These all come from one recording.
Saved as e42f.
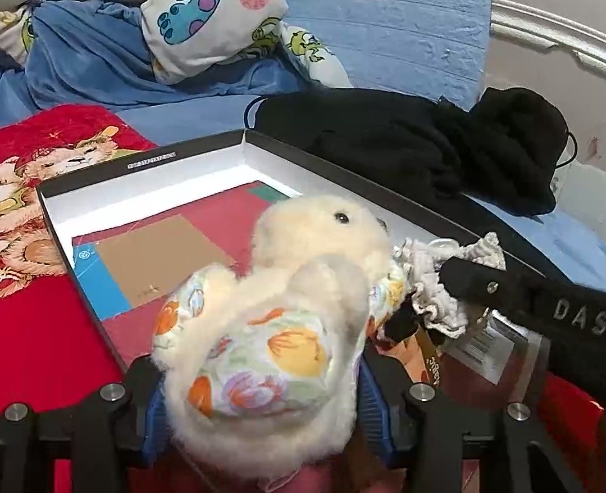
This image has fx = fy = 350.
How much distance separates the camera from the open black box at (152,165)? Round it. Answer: 27 cm
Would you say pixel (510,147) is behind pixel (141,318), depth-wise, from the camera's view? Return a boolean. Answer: true
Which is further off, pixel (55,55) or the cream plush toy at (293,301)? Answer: pixel (55,55)
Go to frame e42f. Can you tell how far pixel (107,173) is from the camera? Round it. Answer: 24 cm
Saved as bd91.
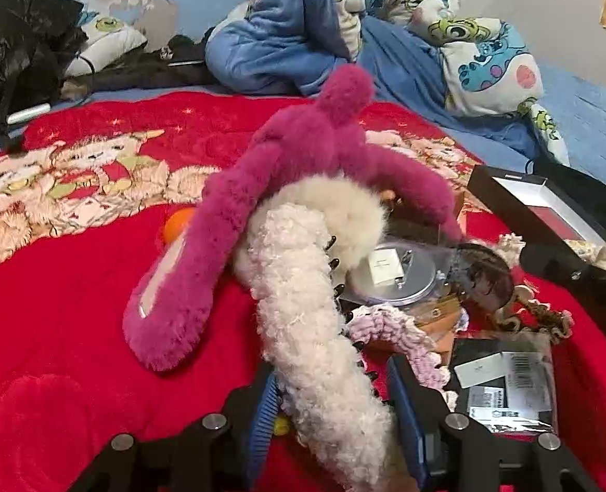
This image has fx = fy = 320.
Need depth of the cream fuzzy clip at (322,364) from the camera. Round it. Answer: 9 cm
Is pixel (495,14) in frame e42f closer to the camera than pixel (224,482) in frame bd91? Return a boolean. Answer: false
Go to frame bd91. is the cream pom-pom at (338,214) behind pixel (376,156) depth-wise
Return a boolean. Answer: false
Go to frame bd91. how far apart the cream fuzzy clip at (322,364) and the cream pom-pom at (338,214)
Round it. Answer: 9 cm
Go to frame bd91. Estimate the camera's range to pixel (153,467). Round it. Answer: 6 cm
